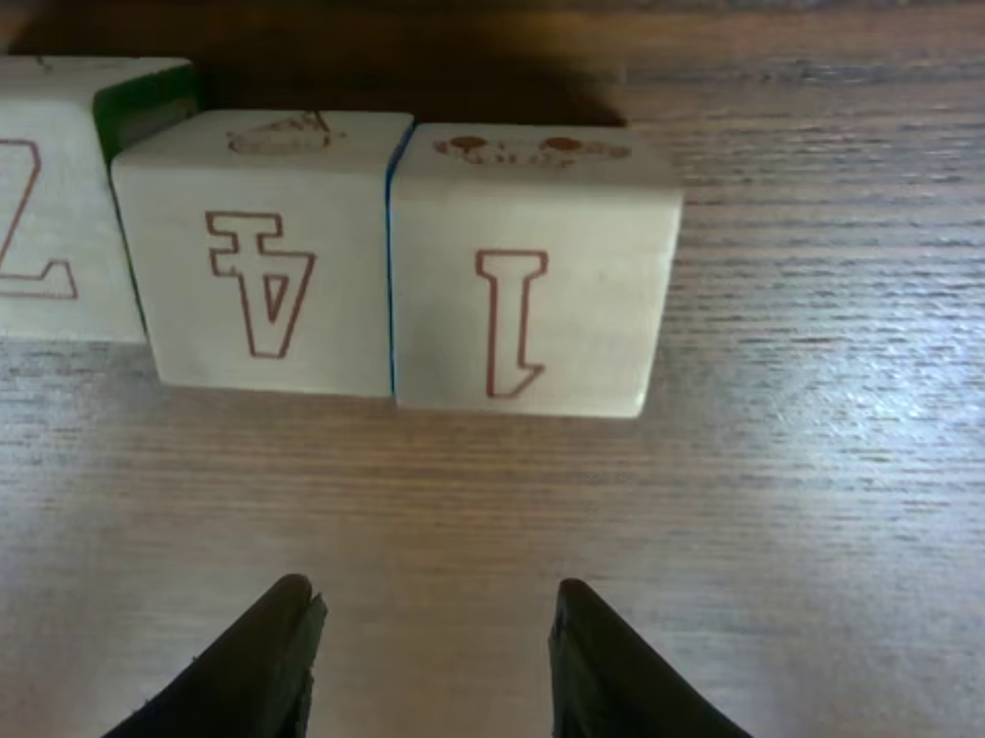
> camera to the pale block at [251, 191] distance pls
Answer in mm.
About 72 mm.
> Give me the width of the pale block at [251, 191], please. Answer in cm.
About 3 cm.
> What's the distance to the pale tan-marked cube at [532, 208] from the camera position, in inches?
About 3 in.
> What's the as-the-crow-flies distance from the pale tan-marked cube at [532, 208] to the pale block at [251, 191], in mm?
About 30 mm.
